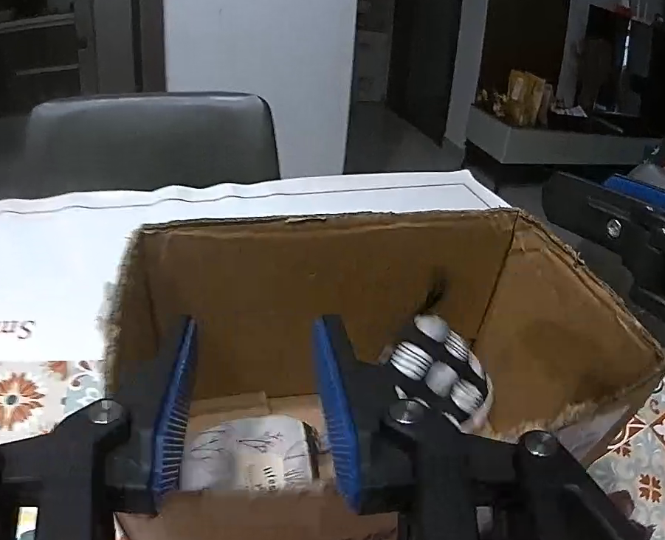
<question>what is distance of the point at [471, 156] to the camera
Use millimeters. A rough figure will do. Return JSON.</question>
<answer>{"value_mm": 2539}</answer>
<question>The point at [50, 143] or the point at [509, 403], which one's closer? Return JSON.</question>
<answer>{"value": "point at [509, 403]"}</answer>
<question>Depth to the point at [472, 121], please. Use millimeters. A rough figure will do. Return JSON.</question>
<answer>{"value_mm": 2399}</answer>
<question>what is distance between the point at [472, 121] and the point at [503, 415]
Use millimeters. A rough figure will do. Return JSON.</question>
<answer>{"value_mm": 2401}</answer>
<question>The point at [503, 415] — depth? Use millimeters. A rough figure will do. Return JSON.</question>
<answer>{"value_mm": 291}</answer>
